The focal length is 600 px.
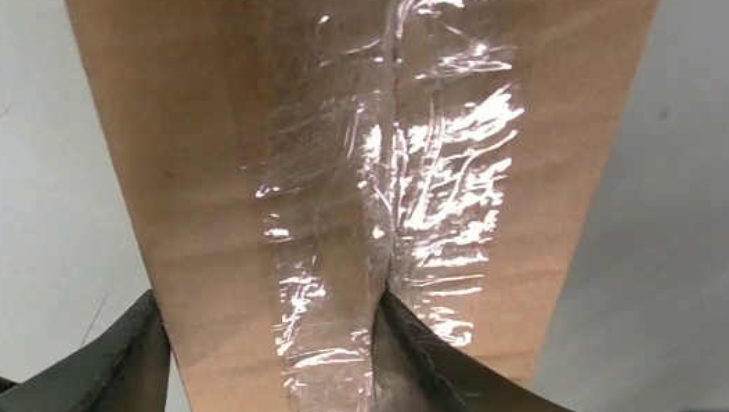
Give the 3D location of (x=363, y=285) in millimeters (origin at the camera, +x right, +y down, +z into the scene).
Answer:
(-1, 18, 135)

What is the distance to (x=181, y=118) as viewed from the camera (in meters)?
0.102

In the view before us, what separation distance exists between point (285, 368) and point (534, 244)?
6.6 centimetres

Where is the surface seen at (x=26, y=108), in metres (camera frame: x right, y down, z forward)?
(-0.119, -0.035, 0.197)

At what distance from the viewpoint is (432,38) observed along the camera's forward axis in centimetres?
10.6

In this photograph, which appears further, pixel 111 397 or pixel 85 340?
pixel 85 340

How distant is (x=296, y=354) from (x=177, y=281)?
1.48 inches

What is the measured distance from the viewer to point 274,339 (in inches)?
5.43

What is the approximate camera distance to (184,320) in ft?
0.419

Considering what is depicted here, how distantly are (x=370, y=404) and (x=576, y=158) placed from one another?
0.082 metres

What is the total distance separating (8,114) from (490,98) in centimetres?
16.9

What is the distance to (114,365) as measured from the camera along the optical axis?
0.092 metres

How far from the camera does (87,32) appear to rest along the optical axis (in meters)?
0.089

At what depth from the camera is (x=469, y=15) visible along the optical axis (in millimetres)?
106

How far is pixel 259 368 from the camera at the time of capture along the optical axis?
0.143 metres

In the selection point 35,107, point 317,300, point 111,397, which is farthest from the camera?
point 35,107

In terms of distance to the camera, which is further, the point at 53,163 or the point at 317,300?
the point at 53,163

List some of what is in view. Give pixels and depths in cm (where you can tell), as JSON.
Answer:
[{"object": "clear tape", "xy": [426, 151]}, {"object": "box", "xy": [245, 111], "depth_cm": 10.5}]
